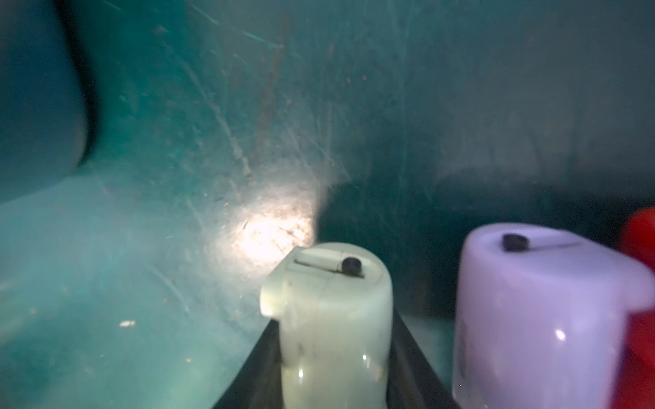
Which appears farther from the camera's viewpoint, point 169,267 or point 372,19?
point 169,267

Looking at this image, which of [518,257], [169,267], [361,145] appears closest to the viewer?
[518,257]

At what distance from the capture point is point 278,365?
0.076 m

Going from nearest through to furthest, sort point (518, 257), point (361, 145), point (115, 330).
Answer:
point (518, 257) → point (361, 145) → point (115, 330)

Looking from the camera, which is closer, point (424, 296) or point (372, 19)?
point (372, 19)

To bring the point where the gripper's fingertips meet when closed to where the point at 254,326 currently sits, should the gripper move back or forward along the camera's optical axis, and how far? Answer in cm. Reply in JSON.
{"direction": "forward", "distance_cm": 2.7}

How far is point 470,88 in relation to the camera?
7.5 centimetres

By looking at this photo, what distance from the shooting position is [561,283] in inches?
2.29

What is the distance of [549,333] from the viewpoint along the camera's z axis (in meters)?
0.060

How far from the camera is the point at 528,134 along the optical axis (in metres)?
0.075

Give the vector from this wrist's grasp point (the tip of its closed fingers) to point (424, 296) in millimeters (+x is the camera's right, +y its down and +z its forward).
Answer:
(42, -10, 4)

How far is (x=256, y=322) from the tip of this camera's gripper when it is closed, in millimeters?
47

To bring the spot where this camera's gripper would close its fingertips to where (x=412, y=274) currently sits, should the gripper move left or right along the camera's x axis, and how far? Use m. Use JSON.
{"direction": "right", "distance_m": 0.036}

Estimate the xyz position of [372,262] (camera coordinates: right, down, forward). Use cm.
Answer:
(1.6, 2.1, 7.9)

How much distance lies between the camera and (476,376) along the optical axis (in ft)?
0.240

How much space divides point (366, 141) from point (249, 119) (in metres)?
0.047

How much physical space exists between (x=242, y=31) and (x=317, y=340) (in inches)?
3.87

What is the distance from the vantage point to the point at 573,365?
0.199 feet

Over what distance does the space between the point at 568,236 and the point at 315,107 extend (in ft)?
0.291

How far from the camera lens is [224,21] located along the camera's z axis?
0.082 meters

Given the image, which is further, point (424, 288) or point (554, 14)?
point (424, 288)

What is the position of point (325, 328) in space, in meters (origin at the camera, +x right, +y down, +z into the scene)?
(0.000, 0.035, 0.065)

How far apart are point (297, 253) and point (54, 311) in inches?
7.34

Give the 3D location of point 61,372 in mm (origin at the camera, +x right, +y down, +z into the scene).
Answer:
(-197, 123, 171)

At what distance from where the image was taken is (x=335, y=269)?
77 mm

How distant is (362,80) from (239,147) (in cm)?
5.3

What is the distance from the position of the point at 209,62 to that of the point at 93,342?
18.9 centimetres
